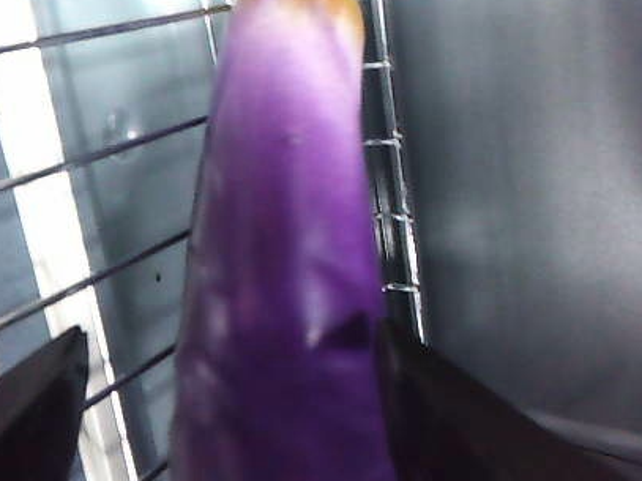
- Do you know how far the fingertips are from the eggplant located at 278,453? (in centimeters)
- 1.8 centimeters.
